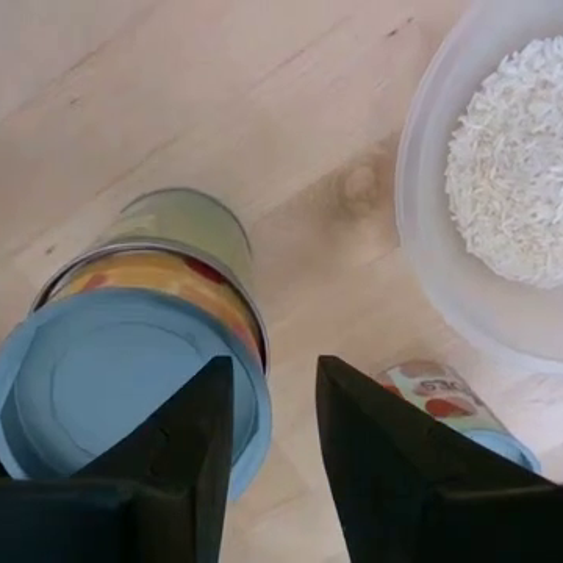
- Estimate how far from the lens the can seen at [427, 383] is.
- Estimated at 22.6 cm.
- In the wrist camera image, does the gripper need to move up or down to point straight at the can seen at [427, 383]?
- Down, in its own frame.
- Need the left-right offset of the can seen at [427, 383] wrt the fingertips.
- Best guess: 8.0 cm right.
